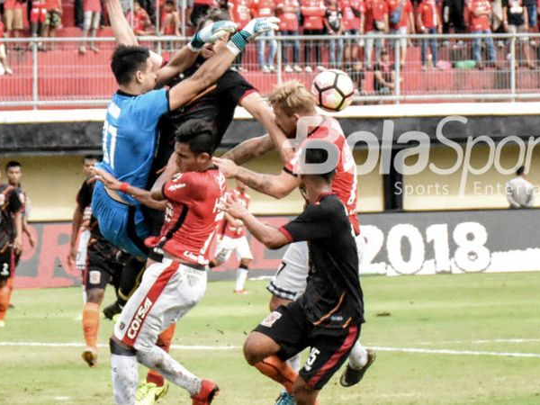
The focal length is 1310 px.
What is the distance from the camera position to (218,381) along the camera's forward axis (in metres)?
12.0

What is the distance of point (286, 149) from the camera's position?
9.12 metres

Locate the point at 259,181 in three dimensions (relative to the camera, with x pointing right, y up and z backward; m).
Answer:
(-0.07, 0.15, -9.07)

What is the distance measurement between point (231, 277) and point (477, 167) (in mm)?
7776

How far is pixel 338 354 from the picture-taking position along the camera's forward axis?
28.7 feet

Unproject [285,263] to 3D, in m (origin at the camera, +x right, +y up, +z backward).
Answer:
(0.13, -0.49, -10.50)

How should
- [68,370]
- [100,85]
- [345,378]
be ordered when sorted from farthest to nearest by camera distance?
[100,85]
[68,370]
[345,378]

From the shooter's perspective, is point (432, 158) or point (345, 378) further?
point (432, 158)

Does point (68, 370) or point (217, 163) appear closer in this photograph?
point (217, 163)

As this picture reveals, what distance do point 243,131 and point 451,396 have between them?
17.7m

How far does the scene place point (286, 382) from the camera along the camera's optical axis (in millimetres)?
9436

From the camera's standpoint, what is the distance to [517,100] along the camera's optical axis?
2918 cm

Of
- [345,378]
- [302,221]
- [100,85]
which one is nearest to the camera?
[302,221]

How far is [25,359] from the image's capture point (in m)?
13.9

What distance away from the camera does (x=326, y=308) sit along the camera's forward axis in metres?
8.80

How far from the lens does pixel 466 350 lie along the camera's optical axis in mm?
13808

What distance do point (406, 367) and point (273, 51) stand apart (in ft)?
50.0

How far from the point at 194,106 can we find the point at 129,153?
589 millimetres

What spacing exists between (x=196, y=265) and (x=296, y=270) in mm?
1342

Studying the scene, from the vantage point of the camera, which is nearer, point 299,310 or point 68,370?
point 299,310

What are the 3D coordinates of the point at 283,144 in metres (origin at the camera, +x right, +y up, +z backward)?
(0.10, 0.41, -9.17)

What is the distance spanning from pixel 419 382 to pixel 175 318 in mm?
3007

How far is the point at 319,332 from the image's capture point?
879 centimetres
